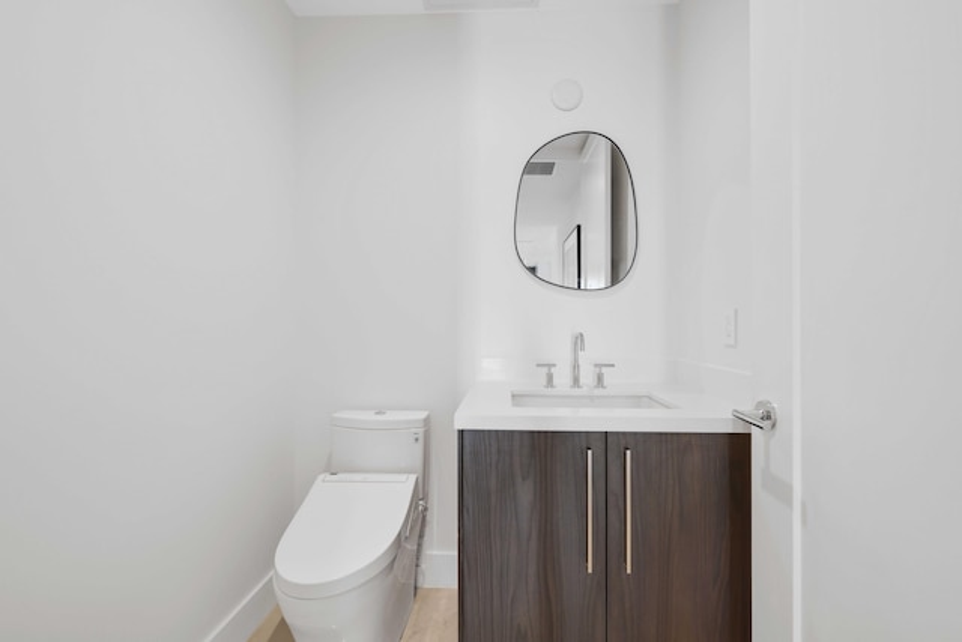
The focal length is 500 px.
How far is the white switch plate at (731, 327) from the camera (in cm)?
154.4
